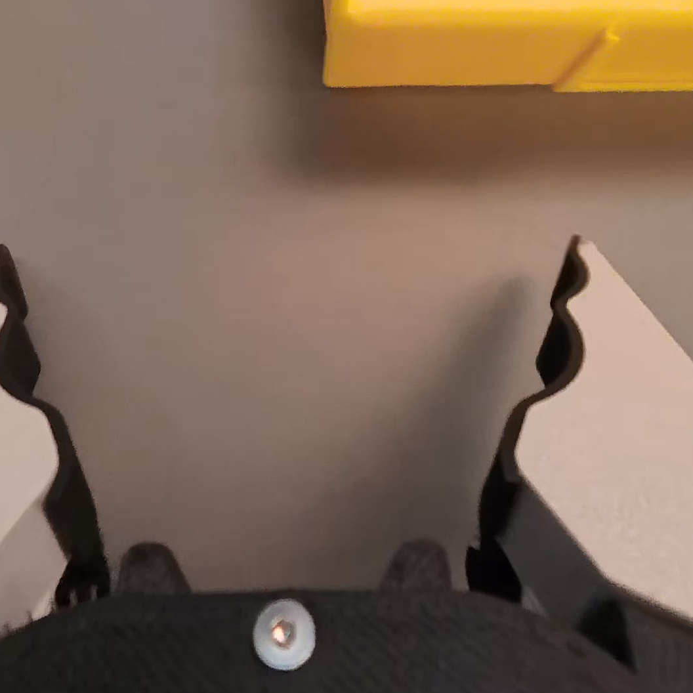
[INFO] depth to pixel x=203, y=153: 6 inches
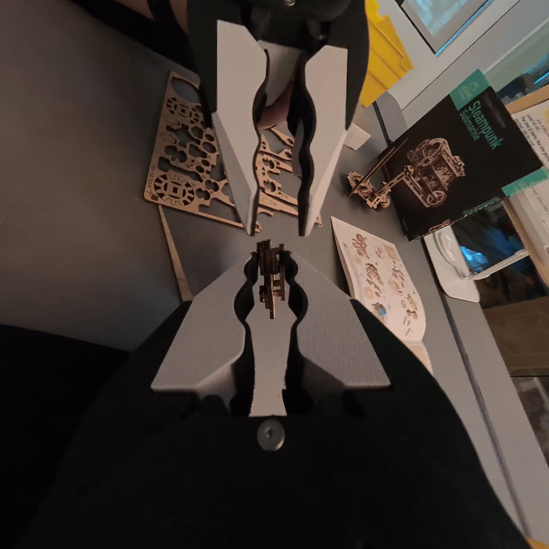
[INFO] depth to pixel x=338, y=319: 3 inches
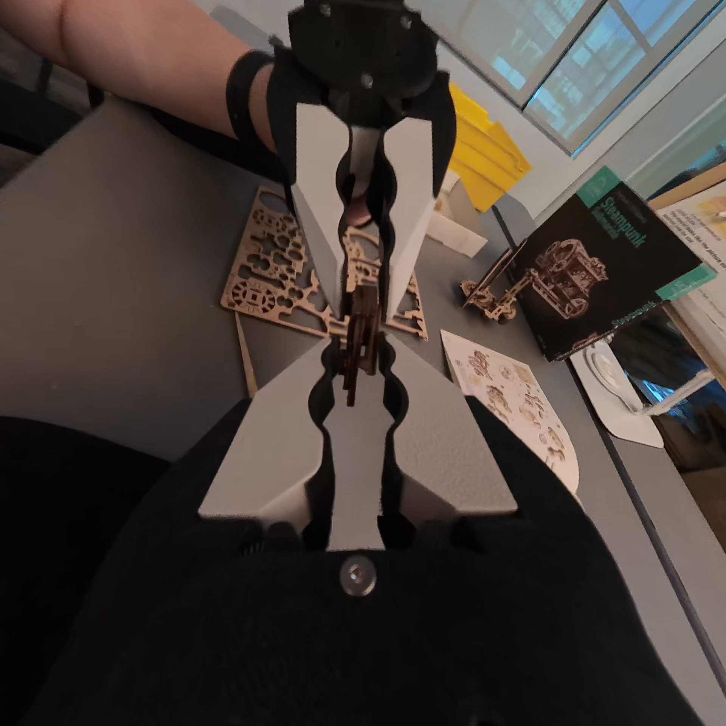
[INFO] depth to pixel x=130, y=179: 9 inches
